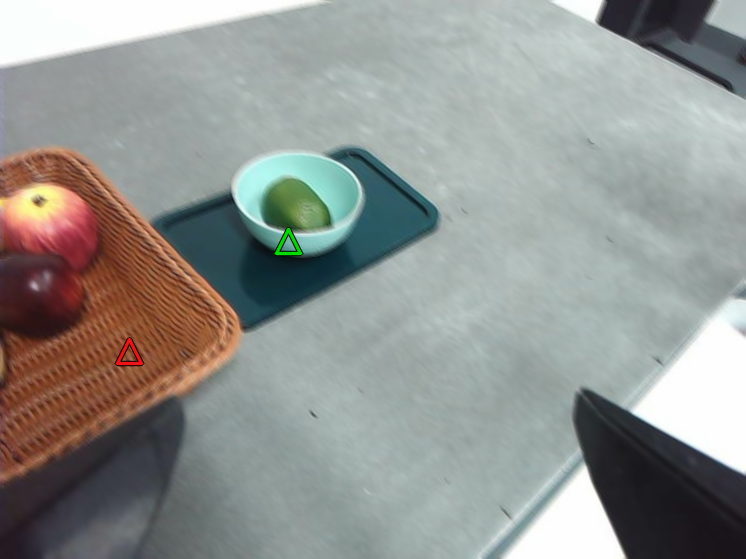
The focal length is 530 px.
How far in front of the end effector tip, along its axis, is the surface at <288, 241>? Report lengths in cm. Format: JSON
{"value_cm": 36.0}
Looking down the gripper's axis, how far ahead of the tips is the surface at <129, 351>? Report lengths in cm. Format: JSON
{"value_cm": 27.0}
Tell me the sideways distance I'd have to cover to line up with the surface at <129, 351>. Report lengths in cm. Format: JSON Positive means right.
{"right_cm": -20.0}
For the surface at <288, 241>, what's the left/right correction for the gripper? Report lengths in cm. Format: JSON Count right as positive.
{"right_cm": -8.6}
